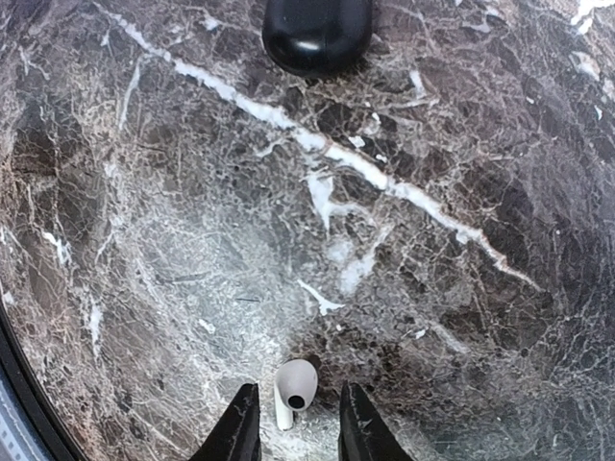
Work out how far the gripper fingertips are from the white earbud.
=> 0.7 cm
